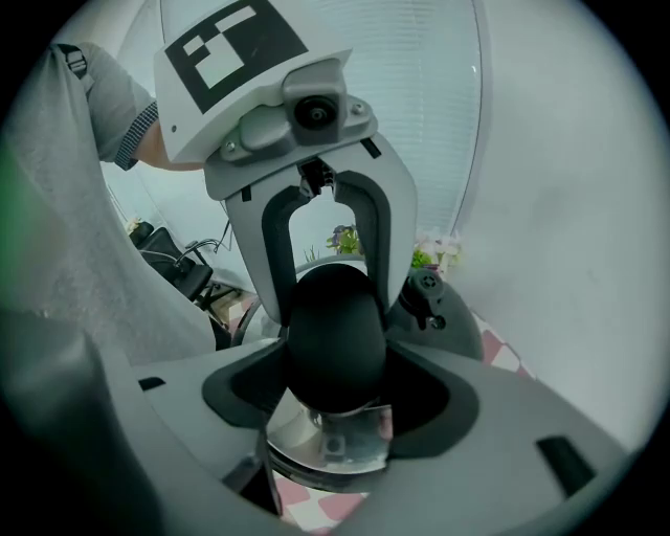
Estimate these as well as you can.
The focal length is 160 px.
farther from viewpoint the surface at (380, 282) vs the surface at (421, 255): The surface at (421, 255)
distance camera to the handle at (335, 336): 96 mm
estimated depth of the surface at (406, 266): 86 mm
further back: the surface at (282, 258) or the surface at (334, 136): The surface at (282, 258)
